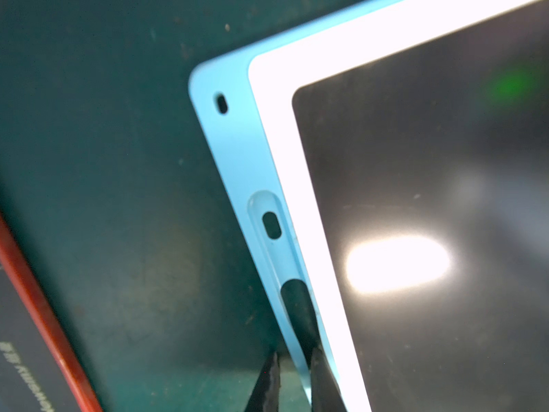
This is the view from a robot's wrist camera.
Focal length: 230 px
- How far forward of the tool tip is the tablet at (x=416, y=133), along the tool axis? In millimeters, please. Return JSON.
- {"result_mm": 8}
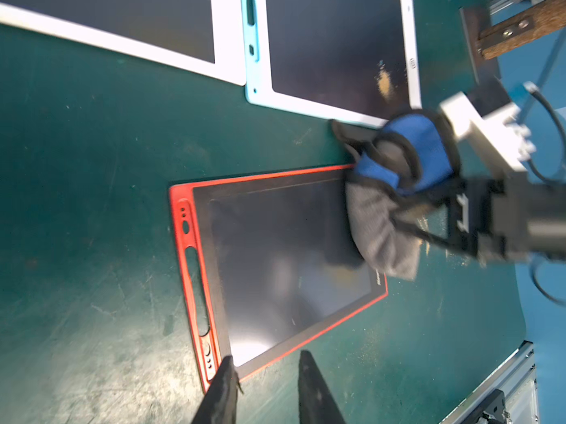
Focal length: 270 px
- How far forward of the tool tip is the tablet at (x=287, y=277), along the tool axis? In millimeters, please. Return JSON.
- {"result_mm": 117}
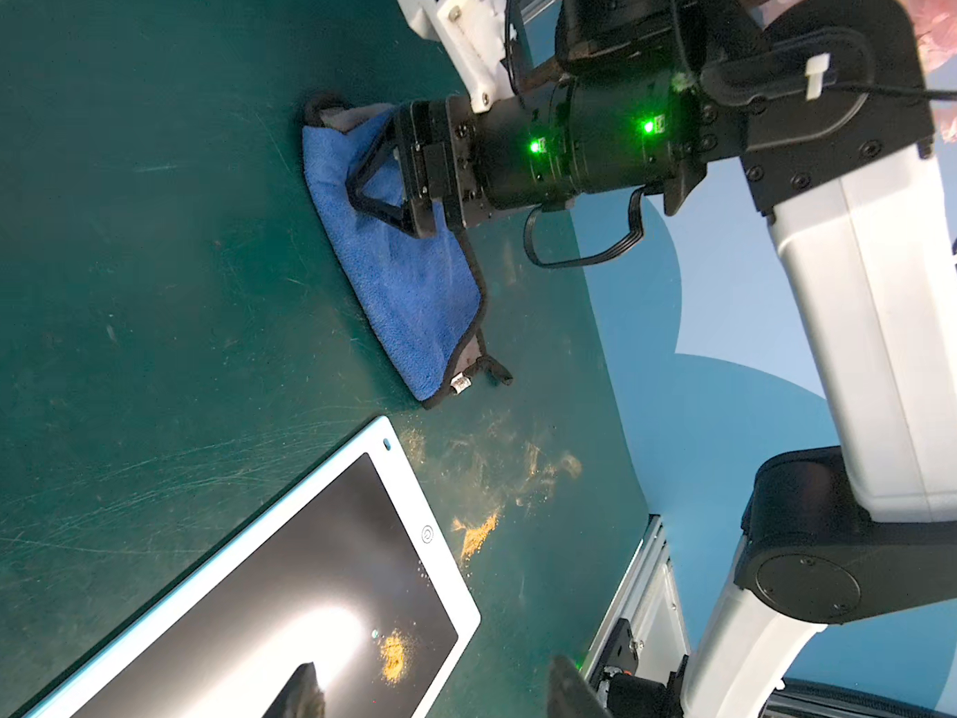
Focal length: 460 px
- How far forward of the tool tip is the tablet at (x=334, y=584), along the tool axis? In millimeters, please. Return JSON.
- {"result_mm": 144}
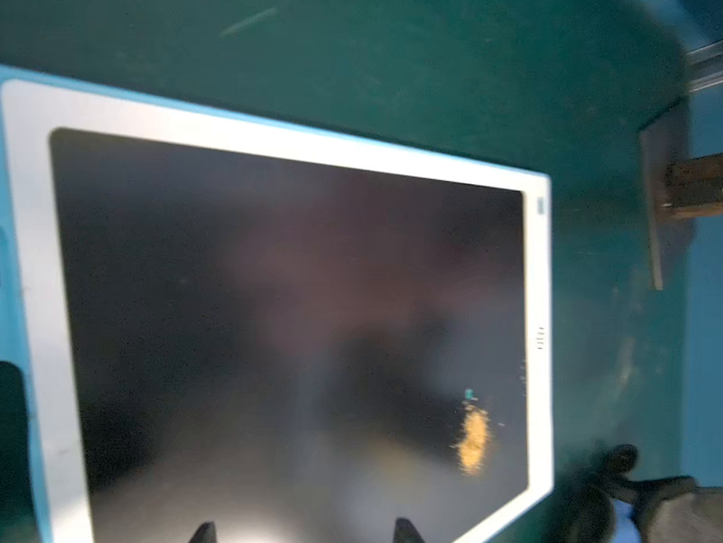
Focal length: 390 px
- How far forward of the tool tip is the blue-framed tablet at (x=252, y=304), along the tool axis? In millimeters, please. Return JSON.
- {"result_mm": 54}
